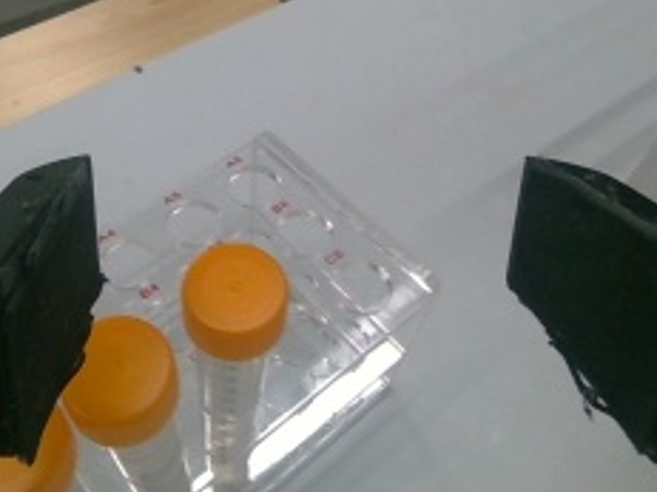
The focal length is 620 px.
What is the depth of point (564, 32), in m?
0.37
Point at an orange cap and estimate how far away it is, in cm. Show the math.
Pixel: (234, 280)
Edge pixels: (234, 246), (234, 359)
Size in pixels = 359 - 246 = 113 px
True size ≈ 2.2 cm
Distance from the camera = focal length × true size / size in pixels = 620 × 2.2 / 113 = 12.1 cm
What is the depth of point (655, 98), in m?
0.34
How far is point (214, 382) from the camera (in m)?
0.14
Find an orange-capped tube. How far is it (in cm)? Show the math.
Pixel: (123, 391)
Edge pixels: (82, 432), (172, 419)
Size in pixels = √((172 - 82)² + (432 - 419)²) = 91 px
True size ≈ 1.6 cm
Distance from the camera = focal length × true size / size in pixels = 620 × 1.6 / 91 = 10.9 cm
